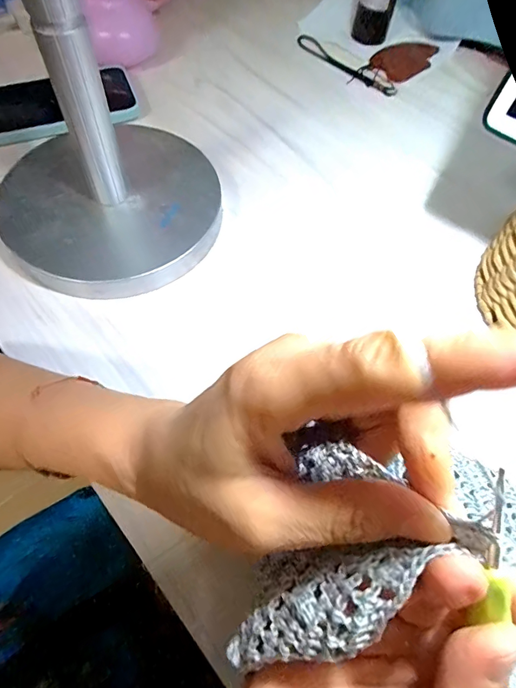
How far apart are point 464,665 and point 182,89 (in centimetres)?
51.0

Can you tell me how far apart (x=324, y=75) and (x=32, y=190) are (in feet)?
1.14

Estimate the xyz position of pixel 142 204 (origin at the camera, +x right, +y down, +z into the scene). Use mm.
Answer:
(-93, -112, 343)

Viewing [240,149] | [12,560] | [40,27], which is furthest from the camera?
[12,560]

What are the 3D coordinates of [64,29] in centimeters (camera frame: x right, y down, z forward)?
(-10.5, -17.0, 23.1)

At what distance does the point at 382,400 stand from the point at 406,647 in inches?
4.22

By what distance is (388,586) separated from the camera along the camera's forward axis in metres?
0.12

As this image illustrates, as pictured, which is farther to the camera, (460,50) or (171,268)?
(460,50)

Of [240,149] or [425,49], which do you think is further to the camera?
[425,49]

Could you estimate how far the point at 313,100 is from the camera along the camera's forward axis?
0.46 metres

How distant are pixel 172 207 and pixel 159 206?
1.0 centimetres

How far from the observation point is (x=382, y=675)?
0.487 ft

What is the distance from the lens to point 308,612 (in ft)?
0.43

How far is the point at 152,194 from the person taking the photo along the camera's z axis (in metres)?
0.35

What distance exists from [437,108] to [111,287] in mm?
405

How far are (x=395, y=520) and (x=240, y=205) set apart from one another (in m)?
0.33

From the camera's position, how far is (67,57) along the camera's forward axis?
24.7cm

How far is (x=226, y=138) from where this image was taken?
1.383ft

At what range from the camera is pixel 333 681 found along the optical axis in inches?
5.93

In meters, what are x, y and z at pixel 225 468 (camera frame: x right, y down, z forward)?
(-0.010, 0.037, 0.127)

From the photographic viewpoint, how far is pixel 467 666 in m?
0.11

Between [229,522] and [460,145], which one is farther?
[460,145]

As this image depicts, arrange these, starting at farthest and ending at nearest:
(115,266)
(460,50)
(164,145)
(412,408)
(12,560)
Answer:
(460,50), (12,560), (164,145), (115,266), (412,408)
